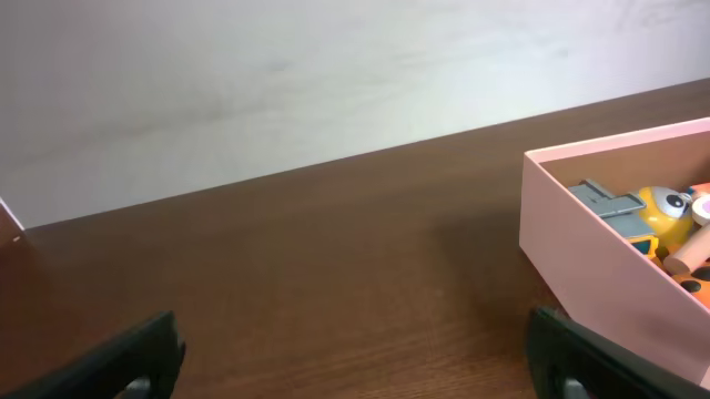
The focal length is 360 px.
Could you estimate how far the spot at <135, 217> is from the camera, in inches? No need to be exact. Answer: The camera is 24 in from the spot at <135, 217>.
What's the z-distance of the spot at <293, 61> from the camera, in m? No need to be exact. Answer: The spot at <293, 61> sits about 0.56 m away.
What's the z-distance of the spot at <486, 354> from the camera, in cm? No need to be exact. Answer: Its depth is about 27 cm.
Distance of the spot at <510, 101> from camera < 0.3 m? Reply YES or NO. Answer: NO
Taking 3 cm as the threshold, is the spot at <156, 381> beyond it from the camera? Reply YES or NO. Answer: YES
